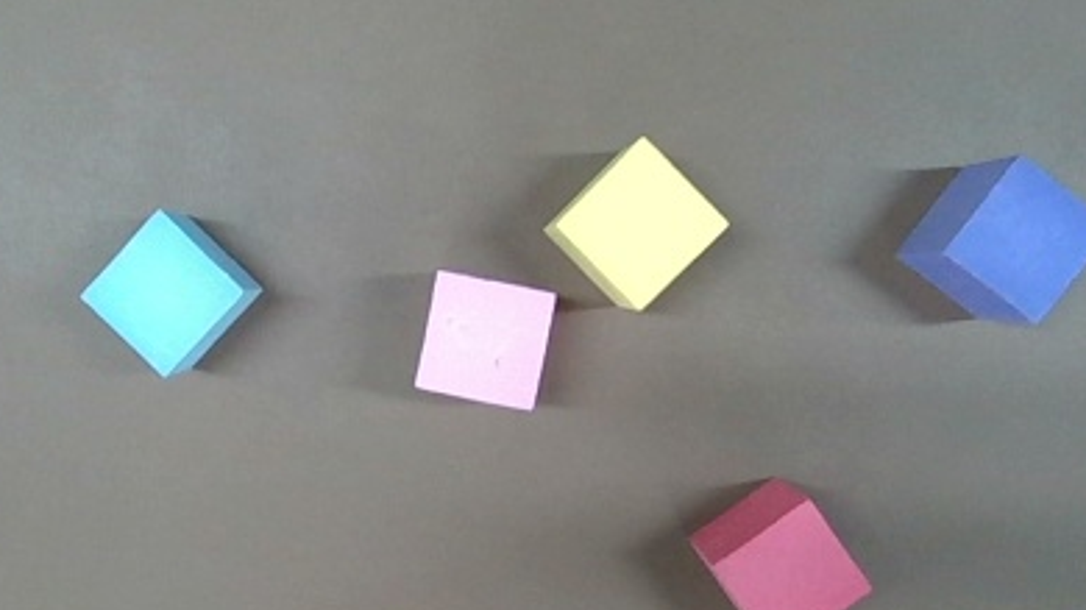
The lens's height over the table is 60 cm.
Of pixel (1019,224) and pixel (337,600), pixel (337,600) is lower.
